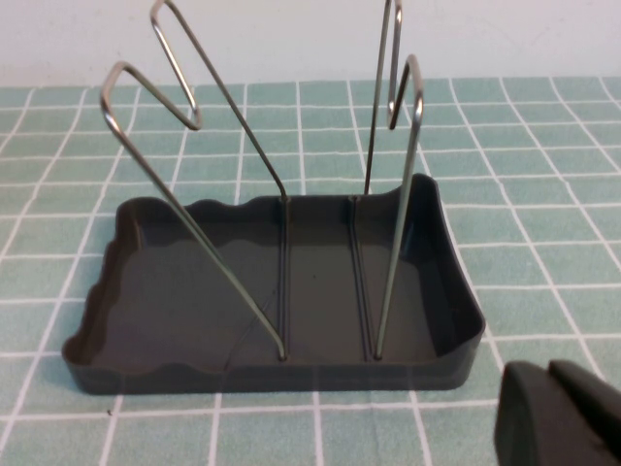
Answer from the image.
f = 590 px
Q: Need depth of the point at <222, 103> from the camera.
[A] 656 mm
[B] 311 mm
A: [A]
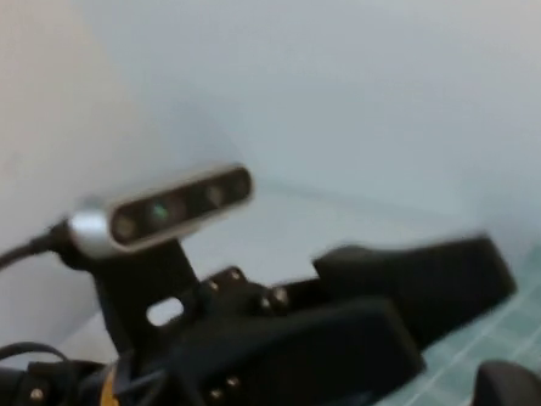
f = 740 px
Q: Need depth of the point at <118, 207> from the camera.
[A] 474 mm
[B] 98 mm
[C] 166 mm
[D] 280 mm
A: [D]
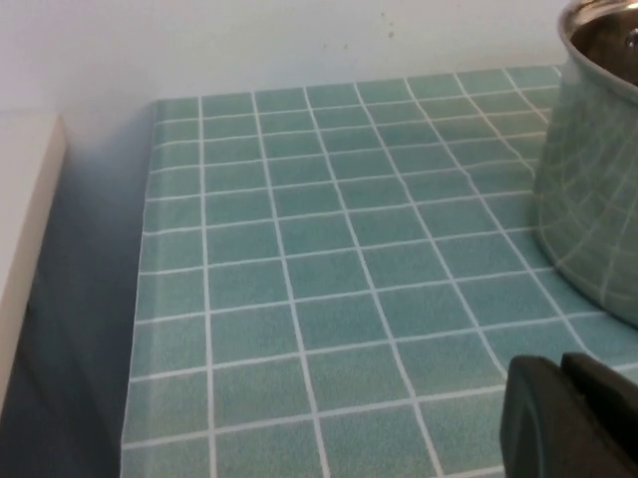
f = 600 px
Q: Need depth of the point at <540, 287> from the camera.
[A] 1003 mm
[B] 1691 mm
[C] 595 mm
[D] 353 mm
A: [D]
